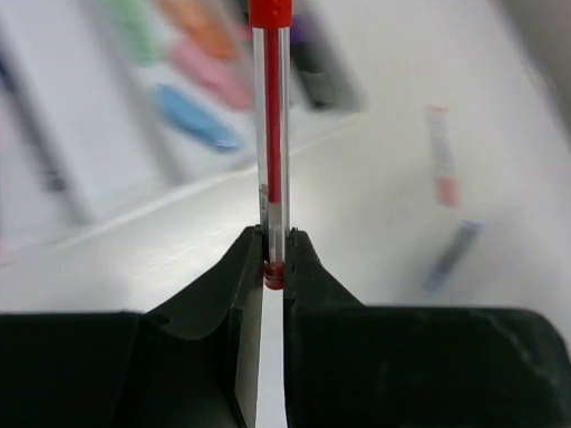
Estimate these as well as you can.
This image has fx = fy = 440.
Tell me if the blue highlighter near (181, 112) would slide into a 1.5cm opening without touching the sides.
nope
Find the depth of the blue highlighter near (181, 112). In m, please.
Roughly 0.377m.
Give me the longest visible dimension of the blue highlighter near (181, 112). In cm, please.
Maybe 8.2cm.
